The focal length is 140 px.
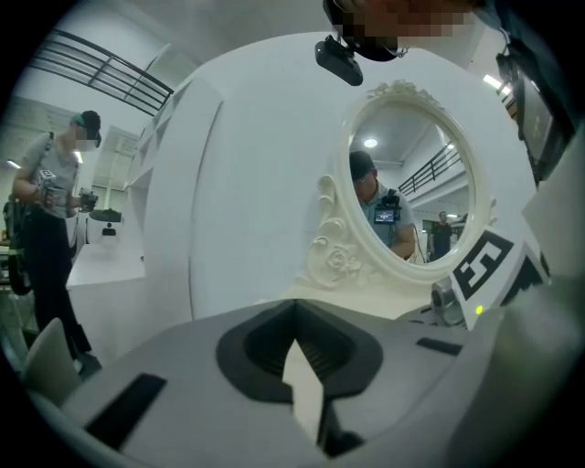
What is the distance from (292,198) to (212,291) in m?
0.57

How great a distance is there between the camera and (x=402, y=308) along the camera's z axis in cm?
26.9

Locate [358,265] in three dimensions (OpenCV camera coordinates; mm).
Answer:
(161, 82, 320)

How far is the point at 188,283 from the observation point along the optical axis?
25.27 inches

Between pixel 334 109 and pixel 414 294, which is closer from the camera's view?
pixel 414 294

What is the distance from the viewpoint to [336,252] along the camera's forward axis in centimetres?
33.7

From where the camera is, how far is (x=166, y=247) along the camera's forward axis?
527 millimetres

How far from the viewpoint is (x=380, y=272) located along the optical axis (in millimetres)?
295

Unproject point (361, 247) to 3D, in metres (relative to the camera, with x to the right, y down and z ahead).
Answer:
(0.166, 0.036, 0.317)

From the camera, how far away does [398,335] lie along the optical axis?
0.04 metres

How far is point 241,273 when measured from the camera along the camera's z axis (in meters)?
0.52

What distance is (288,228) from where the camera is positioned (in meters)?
0.45

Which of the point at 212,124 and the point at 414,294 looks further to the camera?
the point at 212,124

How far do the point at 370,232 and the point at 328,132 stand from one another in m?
0.37

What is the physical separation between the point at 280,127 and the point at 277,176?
243 mm

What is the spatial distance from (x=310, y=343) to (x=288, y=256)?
1.180ft

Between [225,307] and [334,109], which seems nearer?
[334,109]
